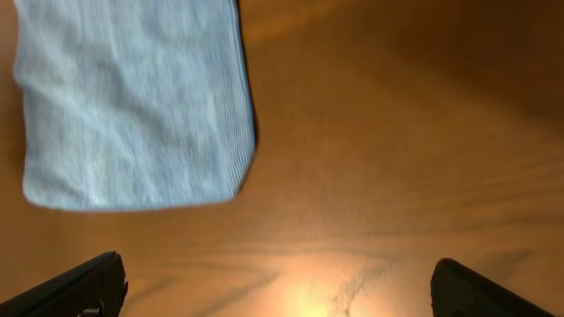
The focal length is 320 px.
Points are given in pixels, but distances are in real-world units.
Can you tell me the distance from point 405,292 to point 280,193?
0.109m

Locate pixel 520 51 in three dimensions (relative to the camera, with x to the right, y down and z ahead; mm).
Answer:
(137, -62, 185)

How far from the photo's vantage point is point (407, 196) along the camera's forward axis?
0.682 ft

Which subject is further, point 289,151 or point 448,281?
point 289,151

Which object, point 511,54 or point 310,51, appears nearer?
point 511,54

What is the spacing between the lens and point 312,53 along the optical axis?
234 millimetres

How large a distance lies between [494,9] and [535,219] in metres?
0.125

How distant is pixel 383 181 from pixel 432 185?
3.0cm

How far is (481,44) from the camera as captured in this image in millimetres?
192

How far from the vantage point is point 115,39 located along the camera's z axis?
31.4cm

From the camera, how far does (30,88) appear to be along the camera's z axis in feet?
1.202

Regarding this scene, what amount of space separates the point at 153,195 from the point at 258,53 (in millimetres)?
160

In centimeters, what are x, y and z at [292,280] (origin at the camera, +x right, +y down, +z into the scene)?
(0.8, 9.2, 23.9)

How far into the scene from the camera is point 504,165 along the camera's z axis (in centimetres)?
18.7

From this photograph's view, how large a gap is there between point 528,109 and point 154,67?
0.287 m

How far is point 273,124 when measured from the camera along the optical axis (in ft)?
0.809

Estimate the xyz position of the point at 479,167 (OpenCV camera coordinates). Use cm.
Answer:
(11.9, 0.6, 19.2)

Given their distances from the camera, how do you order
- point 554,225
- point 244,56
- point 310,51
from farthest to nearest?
1. point 244,56
2. point 310,51
3. point 554,225

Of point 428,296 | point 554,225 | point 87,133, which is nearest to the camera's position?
point 554,225

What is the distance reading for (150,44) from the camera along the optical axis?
0.967ft

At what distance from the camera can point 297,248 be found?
23.8cm

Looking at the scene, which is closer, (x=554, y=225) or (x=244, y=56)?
(x=554, y=225)

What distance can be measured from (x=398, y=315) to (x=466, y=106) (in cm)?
14.2
